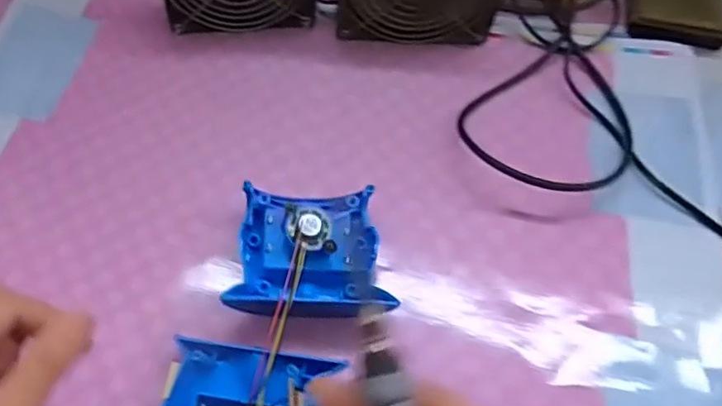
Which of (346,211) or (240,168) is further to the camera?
(240,168)

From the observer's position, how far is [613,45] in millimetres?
503

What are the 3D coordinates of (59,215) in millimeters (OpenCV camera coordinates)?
(-204, 9, 386)

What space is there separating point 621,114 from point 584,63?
5.1cm

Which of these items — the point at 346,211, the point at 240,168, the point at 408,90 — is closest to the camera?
the point at 346,211

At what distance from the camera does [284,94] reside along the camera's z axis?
45.6 centimetres

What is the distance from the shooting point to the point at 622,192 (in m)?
0.429

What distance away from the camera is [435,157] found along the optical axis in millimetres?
436

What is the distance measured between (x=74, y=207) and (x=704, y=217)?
1.355 ft

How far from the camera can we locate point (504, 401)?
13.99 inches

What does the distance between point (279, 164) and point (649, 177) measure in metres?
0.245

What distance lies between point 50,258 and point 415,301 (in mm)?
231

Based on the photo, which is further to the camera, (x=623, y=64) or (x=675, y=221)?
(x=623, y=64)

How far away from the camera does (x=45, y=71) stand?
0.457 m

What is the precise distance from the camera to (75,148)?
41.1 centimetres

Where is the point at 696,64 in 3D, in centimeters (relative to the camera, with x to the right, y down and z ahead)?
(24.8, -10.5, 49.5)

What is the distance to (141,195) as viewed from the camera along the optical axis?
40.2 centimetres

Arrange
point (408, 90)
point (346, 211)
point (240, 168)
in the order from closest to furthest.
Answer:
point (346, 211) → point (240, 168) → point (408, 90)

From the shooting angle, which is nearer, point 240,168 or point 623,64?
point 240,168

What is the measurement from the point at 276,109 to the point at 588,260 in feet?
0.762

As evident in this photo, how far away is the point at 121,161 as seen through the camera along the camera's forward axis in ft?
1.356

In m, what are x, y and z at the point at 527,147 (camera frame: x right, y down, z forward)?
(0.112, -0.039, 0.442)
